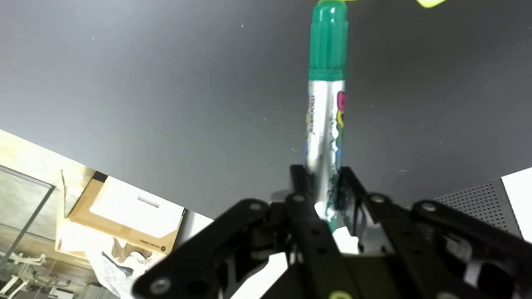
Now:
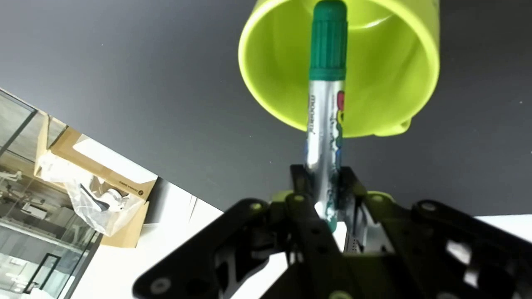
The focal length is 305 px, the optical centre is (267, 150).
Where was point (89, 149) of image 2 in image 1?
[107, 208]
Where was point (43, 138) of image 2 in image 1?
[61, 209]
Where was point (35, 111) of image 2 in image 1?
[53, 187]
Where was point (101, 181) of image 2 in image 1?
[122, 244]
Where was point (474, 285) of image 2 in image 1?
on the gripper
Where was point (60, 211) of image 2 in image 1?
[86, 290]
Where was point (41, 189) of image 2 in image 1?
[66, 269]
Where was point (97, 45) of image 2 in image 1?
[85, 34]
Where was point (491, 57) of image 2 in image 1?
out of view
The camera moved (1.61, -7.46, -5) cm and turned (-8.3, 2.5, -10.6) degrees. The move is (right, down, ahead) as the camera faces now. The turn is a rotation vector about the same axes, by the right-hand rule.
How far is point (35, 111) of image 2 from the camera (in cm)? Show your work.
In image 1: (53, 187)
Lens distortion: small
Corrected for the turn = (53, 187) rotated by (8.3, -2.5, 10.6) degrees = (33, 101)
Parallax in y = 101 - 111 = -10 px
Pixels from centre = 101 - 150 = -49 px
Depth = (focal length * move down - pixels from centre * move ahead) / parallax = (305 * (-7.46) - (-49) * (-5)) / (-10) = (-2275.3 - 245) / (-10) = -2520.3 / (-10) = 252.0 cm
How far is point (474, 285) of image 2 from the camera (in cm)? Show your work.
In image 1: it moves with the camera, so can't triangulate
Depth ≈ 10.2 cm
